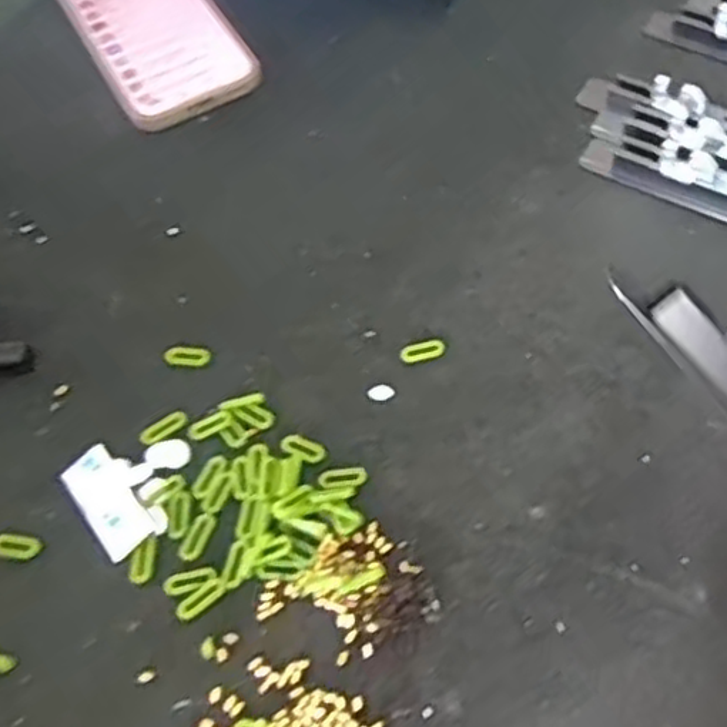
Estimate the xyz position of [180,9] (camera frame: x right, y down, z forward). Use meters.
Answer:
(-0.112, -0.219, 0.535)

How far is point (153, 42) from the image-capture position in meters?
0.525

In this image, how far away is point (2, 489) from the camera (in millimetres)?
409

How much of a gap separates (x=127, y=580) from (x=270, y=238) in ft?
0.579

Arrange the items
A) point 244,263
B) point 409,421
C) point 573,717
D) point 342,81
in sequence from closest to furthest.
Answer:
point 573,717, point 409,421, point 244,263, point 342,81

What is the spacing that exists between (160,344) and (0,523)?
0.326ft

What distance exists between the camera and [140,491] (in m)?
0.397

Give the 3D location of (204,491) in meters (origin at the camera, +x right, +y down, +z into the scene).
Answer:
(-0.066, 0.053, 0.394)

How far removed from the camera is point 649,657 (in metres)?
0.335

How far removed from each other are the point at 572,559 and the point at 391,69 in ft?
1.005

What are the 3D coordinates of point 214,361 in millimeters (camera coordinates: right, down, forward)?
(-68, -3, 426)

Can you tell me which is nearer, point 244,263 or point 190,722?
point 190,722

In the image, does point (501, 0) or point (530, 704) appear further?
point (501, 0)

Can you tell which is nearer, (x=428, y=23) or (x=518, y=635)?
(x=518, y=635)

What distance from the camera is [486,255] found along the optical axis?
0.434 metres

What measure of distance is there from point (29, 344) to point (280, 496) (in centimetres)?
15.1

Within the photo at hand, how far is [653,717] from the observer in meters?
0.325

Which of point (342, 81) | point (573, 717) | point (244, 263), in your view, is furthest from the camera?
point (342, 81)

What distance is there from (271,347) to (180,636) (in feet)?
0.430

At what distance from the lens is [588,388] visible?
1.281ft

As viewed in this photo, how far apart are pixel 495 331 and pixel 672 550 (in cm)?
12.7

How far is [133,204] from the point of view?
48.2 cm

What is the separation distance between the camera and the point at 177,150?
0.496 m
